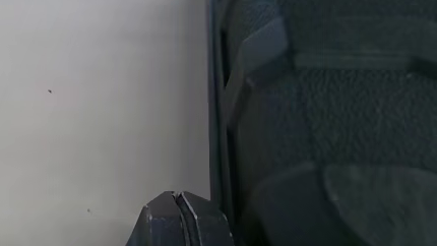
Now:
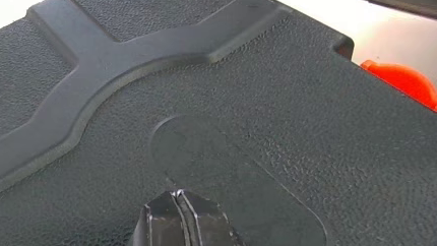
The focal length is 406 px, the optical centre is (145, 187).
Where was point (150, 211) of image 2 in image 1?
on the gripper
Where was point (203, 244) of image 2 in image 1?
on the gripper
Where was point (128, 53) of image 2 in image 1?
out of view
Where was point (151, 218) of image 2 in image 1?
on the gripper
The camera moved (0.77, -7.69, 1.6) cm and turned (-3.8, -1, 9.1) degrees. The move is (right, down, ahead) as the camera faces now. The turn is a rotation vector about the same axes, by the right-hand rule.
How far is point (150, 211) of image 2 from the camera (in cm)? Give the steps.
In image 1: it moves with the camera, so can't triangulate
Depth by eye: about 7.9 cm
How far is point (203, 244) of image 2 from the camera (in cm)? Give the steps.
In image 1: it moves with the camera, so can't triangulate
Depth by eye: about 7.0 cm
